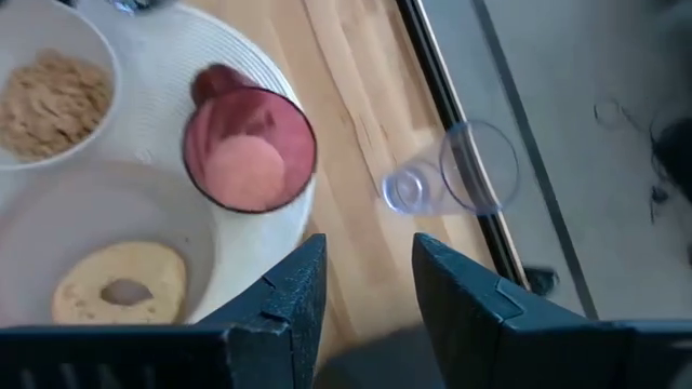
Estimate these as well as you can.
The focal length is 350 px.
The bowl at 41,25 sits 401 millimetres from the gripper's fingertips.
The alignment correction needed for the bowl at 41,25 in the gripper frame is 293 millimetres to the left and 91 millimetres up.
